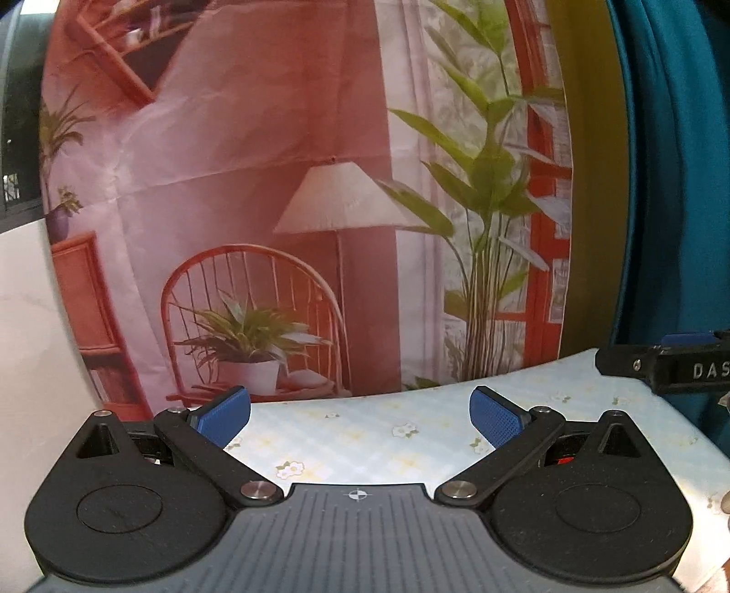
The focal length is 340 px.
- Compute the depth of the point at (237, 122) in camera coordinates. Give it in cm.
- 54.7 cm
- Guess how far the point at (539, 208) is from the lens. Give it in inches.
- 24.4 in
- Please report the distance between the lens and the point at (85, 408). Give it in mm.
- 824 mm
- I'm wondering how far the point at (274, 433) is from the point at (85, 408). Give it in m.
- 0.790 m
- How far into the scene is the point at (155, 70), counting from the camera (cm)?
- 48.3 cm
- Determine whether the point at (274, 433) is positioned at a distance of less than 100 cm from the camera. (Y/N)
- Y
